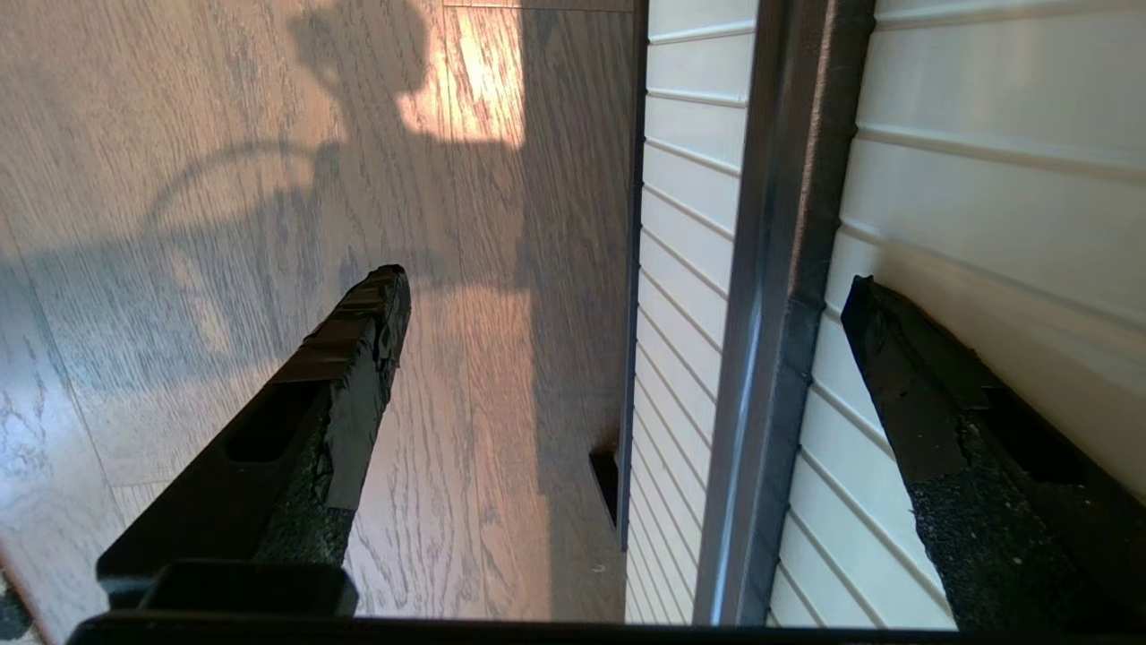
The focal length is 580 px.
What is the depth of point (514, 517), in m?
0.500
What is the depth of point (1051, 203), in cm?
8.4
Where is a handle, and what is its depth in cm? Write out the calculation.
Pixel: (780, 270)
Edges: (727, 306), (820, 316)
Apparent size = sqrt((820 - 727)^2 + (316 - 306)^2) = 94 px
True size ≈ 2.5 cm
Depth = focal length * true size / apparent size = 580 * 2.5 / 94 = 15.4 cm
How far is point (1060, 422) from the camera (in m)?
0.085
